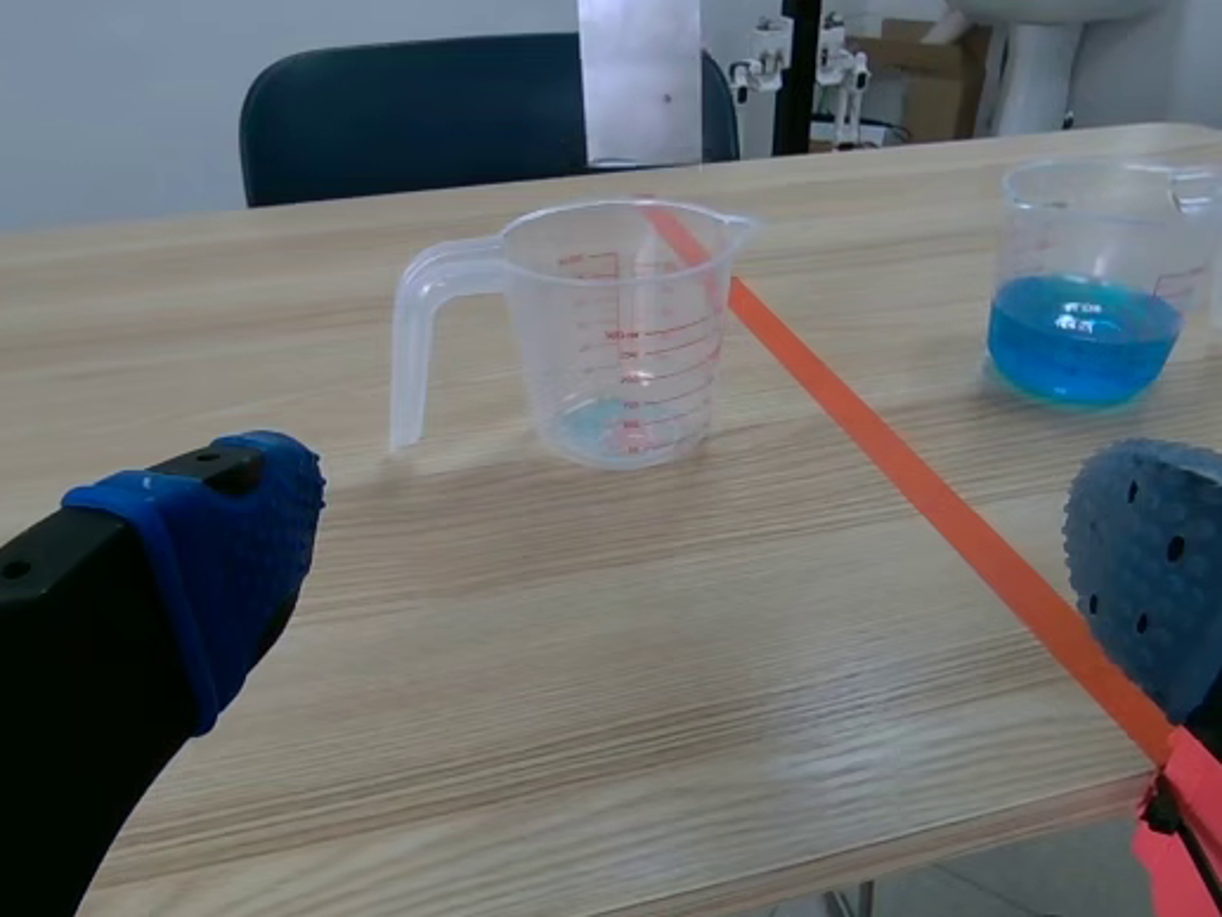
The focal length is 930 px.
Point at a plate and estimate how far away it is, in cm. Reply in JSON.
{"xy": [639, 29], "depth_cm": 33.7}
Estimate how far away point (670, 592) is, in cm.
31.9
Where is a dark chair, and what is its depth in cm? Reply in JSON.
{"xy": [436, 121], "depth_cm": 81.9}
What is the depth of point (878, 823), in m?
0.241
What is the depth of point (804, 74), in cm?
205.1
